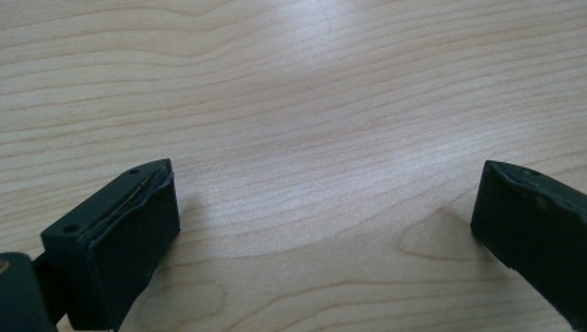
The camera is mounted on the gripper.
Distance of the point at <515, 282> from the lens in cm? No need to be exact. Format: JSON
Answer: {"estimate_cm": 9}
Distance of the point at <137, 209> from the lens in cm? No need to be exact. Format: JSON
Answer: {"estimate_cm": 7}
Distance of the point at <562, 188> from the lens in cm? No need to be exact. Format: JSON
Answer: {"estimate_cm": 6}
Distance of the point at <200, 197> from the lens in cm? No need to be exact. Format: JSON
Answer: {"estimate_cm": 10}
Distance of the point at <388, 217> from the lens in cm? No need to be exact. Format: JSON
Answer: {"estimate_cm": 10}
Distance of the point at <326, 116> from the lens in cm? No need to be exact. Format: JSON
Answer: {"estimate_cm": 11}
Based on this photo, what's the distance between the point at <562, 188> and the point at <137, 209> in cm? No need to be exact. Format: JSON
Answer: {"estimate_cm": 9}
